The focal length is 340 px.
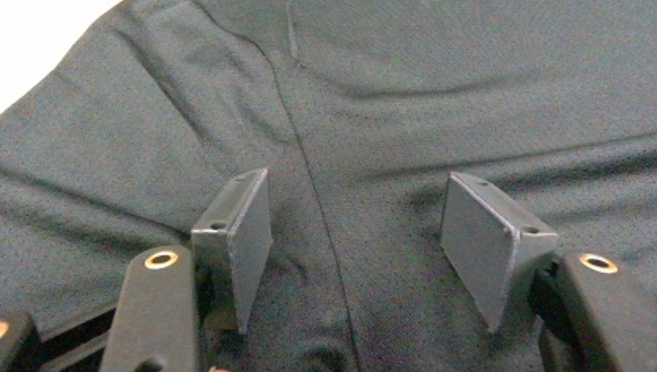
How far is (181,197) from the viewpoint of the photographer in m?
0.113

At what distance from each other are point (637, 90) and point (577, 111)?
0.085ft

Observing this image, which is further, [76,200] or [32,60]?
[32,60]

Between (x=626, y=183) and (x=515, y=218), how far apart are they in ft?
0.258

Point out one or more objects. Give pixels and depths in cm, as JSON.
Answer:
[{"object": "shirt", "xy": [467, 92], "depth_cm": 13.7}]

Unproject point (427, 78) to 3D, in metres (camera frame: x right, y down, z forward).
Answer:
(0.041, -0.045, 0.141)

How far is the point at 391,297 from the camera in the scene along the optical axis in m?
0.100

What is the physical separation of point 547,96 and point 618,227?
0.055m

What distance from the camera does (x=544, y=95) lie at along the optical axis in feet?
0.440

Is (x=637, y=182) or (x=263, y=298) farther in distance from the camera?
(x=637, y=182)

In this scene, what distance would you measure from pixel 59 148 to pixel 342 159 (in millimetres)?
103

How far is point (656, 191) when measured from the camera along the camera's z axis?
11.2 centimetres

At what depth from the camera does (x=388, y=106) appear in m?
0.135

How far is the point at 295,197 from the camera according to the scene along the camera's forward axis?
114 mm

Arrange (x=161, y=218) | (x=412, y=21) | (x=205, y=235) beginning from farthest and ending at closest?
(x=412, y=21) > (x=161, y=218) > (x=205, y=235)

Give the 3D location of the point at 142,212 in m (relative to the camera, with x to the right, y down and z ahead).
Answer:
(-0.061, 0.008, 0.111)

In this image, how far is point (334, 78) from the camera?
0.465ft

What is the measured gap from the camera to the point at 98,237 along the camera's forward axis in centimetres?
10.7
